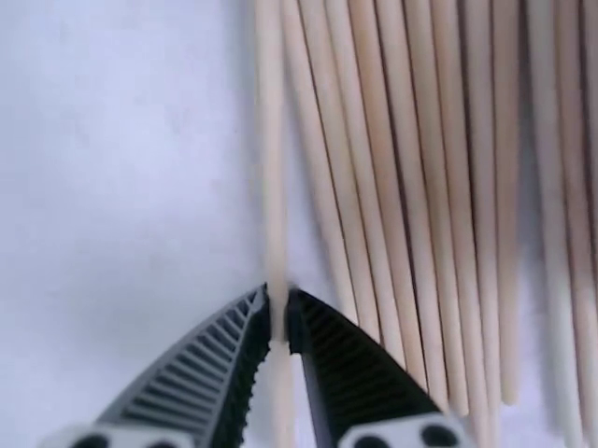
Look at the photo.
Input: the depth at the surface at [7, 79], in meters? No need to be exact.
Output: 0.12
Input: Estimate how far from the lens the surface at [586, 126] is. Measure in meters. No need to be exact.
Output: 0.11
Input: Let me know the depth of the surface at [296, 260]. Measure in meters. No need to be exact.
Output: 0.13
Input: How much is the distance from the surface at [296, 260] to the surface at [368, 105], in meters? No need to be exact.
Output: 0.05
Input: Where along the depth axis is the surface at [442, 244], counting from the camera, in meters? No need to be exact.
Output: 0.13
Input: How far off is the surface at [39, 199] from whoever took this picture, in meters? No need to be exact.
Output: 0.13
